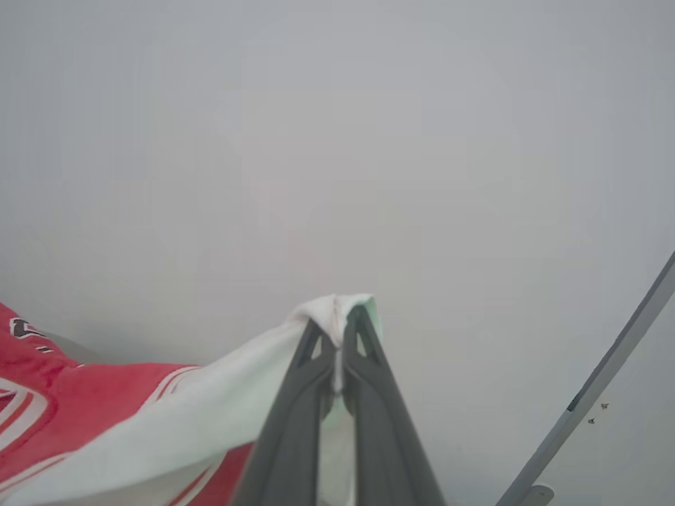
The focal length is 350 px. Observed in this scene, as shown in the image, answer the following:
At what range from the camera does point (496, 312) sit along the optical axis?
50.8cm

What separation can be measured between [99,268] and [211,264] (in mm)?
260

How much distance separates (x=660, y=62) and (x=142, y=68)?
674 mm

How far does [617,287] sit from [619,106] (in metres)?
0.228

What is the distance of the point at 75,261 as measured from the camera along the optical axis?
685mm

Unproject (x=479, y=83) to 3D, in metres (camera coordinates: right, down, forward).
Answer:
(0.172, -0.205, 0.422)

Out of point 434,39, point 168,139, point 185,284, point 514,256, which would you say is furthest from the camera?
point 185,284

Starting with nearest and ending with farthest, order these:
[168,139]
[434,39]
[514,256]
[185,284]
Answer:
[434,39] → [514,256] → [168,139] → [185,284]

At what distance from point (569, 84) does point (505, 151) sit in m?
0.098

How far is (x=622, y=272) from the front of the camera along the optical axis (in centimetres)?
45.3

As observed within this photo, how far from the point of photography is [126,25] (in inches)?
19.65

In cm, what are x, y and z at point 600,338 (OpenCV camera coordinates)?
(36.7, 11.9, 48.6)

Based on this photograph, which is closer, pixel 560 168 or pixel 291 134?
pixel 560 168

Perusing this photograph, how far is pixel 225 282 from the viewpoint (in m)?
0.607

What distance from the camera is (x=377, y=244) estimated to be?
51.8cm

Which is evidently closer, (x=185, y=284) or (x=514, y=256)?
(x=514, y=256)

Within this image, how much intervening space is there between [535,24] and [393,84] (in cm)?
16.8

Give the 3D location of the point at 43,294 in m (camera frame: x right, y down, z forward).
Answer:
(-0.634, 0.089, 0.730)

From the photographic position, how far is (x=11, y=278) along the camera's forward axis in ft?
2.255

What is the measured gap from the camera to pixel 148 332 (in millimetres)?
696

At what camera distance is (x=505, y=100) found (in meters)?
0.422

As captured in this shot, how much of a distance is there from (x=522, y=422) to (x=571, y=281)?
24.7 cm

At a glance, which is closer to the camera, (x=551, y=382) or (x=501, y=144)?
(x=501, y=144)
